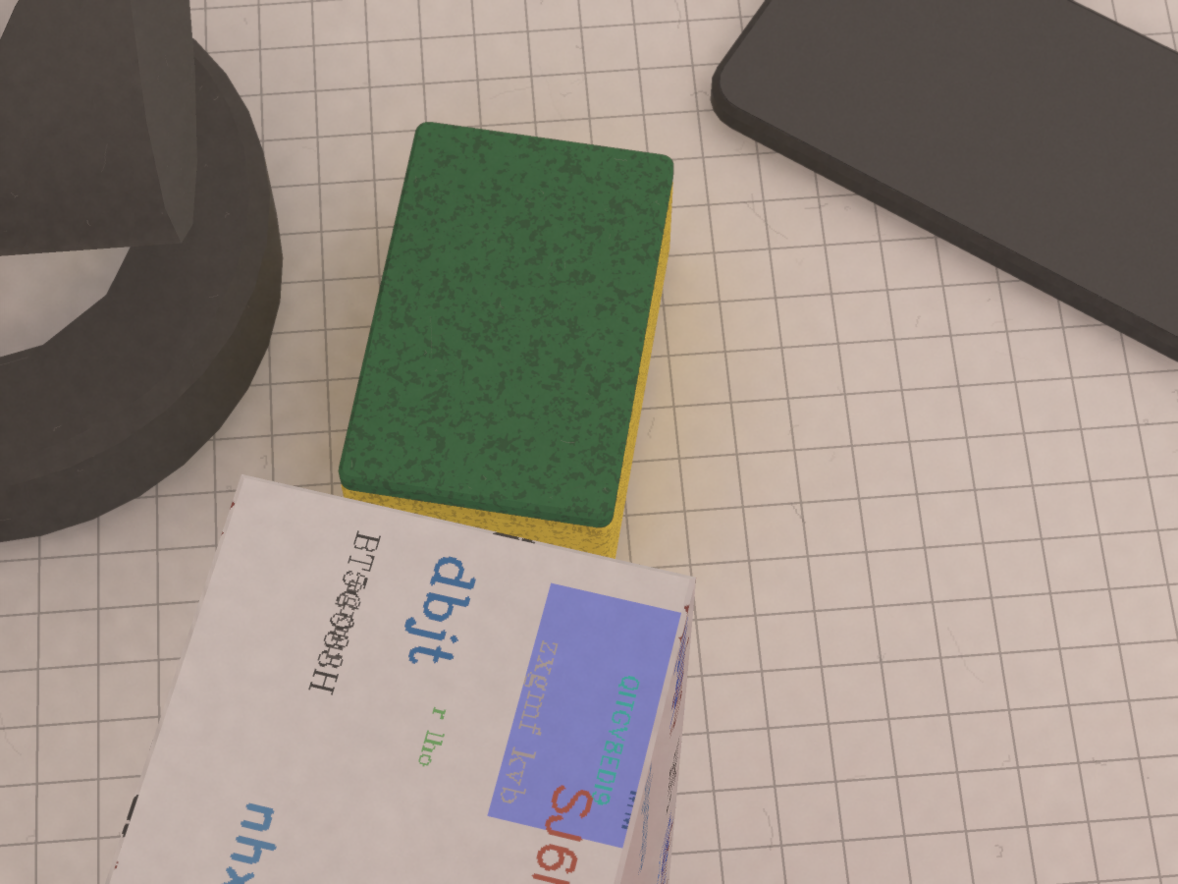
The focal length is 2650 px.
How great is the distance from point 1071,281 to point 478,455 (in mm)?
146

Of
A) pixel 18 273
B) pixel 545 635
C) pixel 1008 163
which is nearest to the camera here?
pixel 545 635

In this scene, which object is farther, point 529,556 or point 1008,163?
point 1008,163

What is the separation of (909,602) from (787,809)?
0.05 m

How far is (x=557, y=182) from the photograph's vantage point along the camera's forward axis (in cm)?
57.2

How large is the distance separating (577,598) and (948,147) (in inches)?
10.26

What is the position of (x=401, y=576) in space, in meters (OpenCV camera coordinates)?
(-0.027, 0.019, 0.383)

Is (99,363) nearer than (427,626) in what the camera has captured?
No

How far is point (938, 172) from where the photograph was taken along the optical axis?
23.94 inches

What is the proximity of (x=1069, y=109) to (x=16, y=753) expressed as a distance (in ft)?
0.91

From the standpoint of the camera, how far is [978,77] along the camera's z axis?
2.031ft

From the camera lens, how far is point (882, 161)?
0.61m

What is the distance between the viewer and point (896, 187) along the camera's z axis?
23.87 inches

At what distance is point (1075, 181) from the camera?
1.991ft

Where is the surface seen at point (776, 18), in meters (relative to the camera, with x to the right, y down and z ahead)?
(0.044, -0.100, 0.626)

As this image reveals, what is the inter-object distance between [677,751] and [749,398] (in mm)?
162

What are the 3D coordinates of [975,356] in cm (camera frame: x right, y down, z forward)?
(8.7, -1.9, 59.7)

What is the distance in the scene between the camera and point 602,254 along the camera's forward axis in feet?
1.85

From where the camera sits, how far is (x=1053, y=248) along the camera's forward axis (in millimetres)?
599

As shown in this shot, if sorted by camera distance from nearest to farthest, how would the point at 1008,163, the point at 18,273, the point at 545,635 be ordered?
the point at 545,635, the point at 18,273, the point at 1008,163

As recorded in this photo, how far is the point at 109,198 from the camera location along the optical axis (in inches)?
18.92

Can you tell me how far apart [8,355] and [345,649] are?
0.21m

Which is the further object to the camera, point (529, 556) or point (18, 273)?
point (18, 273)
